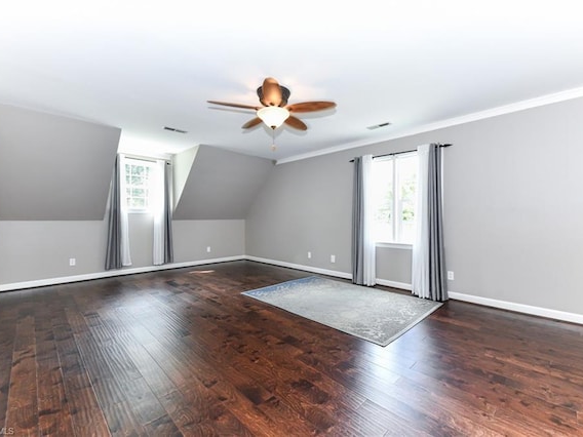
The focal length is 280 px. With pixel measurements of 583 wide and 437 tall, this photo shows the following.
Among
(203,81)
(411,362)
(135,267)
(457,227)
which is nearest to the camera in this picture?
(411,362)

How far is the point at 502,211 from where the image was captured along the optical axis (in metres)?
3.53

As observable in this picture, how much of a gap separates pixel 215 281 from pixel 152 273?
5.28ft

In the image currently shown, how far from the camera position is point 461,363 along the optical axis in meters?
2.26

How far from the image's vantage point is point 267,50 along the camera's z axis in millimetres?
2275

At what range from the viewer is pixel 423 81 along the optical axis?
2794 mm

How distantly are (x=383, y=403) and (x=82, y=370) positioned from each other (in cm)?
222

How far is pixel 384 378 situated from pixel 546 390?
1.07m

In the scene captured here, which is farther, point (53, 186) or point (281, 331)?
point (53, 186)

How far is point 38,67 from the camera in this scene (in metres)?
2.60

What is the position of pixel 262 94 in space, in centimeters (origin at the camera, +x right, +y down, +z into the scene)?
(-26, -113, 261)

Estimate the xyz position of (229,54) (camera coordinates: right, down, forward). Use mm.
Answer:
(-505, -1340, 2338)

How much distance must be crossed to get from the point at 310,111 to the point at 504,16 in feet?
5.06

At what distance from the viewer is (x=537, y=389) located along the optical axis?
1906 millimetres

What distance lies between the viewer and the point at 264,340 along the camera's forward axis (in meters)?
2.76

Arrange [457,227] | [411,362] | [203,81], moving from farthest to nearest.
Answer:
[457,227], [203,81], [411,362]

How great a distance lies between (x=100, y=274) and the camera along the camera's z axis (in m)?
5.40

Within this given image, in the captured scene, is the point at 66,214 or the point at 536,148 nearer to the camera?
the point at 536,148

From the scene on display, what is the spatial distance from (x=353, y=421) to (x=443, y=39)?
269 centimetres

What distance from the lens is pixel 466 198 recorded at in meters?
3.83

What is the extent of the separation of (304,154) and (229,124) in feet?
7.20

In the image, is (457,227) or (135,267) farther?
(135,267)

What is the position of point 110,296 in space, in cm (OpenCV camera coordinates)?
(-263, 114, 421)
